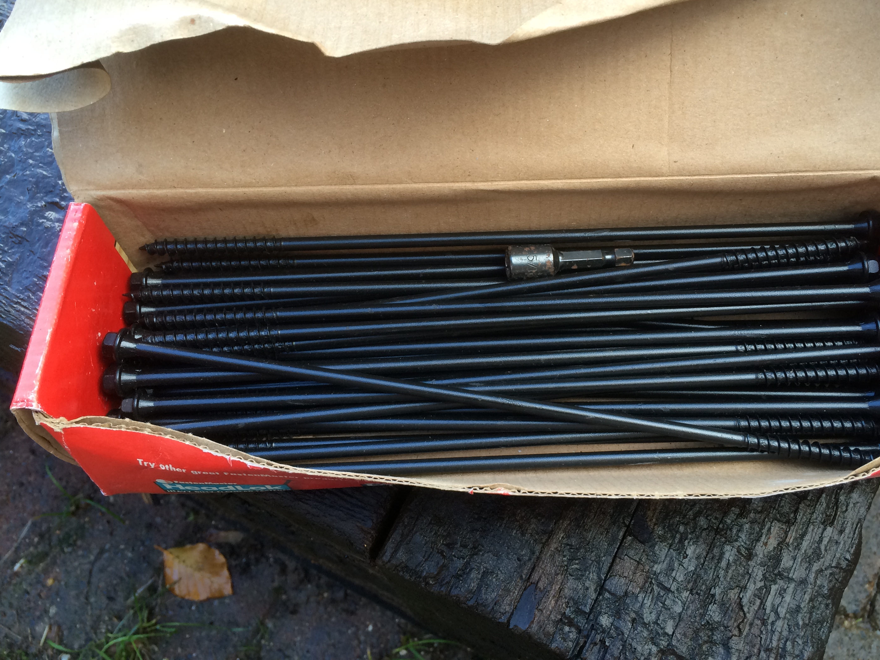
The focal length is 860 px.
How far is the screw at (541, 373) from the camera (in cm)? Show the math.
Opposite edges: (102, 387), (879, 354)
Real size ≈ 26.0 cm
Size in pixels = √((879 - 102)² + (387 - 354)²) = 778 px
Distance = focal length × real size / size in pixels = 860 × 26.0 / 778 = 28.7 cm
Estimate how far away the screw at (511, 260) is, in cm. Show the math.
Opposite edges: (164, 273), (846, 251)
Real size ≈ 24.4 cm
Size in pixels = √((846 - 164)² + (273 - 251)²) = 682 px
Distance = focal length × real size / size in pixels = 860 × 24.4 / 682 = 30.8 cm
